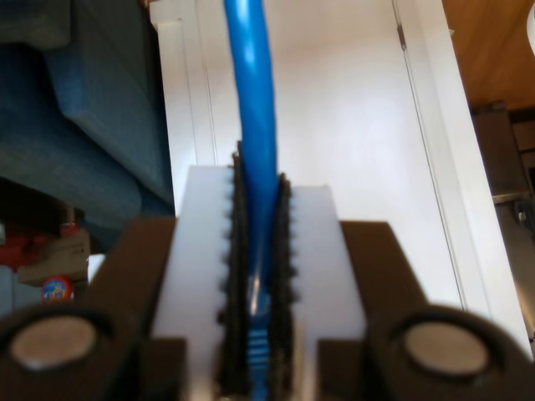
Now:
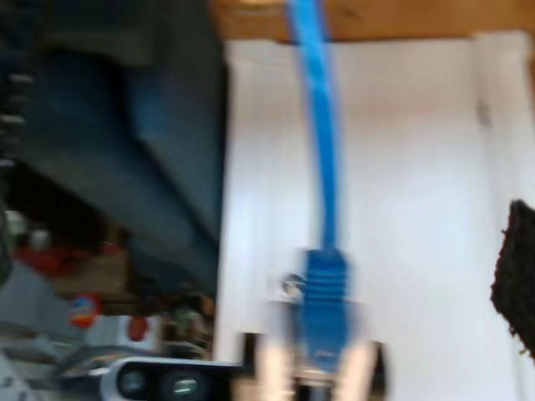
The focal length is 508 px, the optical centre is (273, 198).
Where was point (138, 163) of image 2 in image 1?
[69, 142]
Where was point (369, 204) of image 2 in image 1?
[305, 140]
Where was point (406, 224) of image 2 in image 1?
[341, 152]
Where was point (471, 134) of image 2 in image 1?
[387, 55]
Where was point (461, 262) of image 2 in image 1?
[395, 178]
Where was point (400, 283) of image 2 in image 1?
[344, 207]
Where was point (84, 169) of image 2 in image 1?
[16, 158]
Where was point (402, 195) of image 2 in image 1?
[333, 126]
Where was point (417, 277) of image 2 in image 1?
[358, 199]
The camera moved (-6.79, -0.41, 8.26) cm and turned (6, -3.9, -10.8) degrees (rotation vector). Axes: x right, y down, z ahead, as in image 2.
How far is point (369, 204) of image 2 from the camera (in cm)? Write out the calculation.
In image 1: (305, 140)
Lens distortion: small
With the camera's turn undone = (305, 140) rotated by (-6, 3.9, 10.8) degrees = (345, 203)
Parallax in x = 345 - 369 = -24 px
Pixels from centre = 345 - 273 = 72 px
Depth = (focal length × move right - pixels from centre × move ahead) / parallax = (508 × (-6.79) - 72 × 8.26) / (-24) = (-3449.32 - 594.72) / (-24) = -4044.04 / (-24) = 168.5 cm
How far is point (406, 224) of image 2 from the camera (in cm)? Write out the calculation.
In image 1: (341, 152)
Lens distortion: small
With the camera's turn undone = (341, 152) rotated by (-6, 3.9, 10.8) degrees = (379, 222)
Parallax in x = 379 - 406 = -27 px
Pixels from centre = 379 - 273 = 106 px
Depth = (focal length × move right - pixels from centre × move ahead) / parallax = (508 × (-6.79) - 106 × 8.26) / (-27) = (-3449.32 - 875.56) / (-27) = -4324.88 / (-27) = 160.2 cm
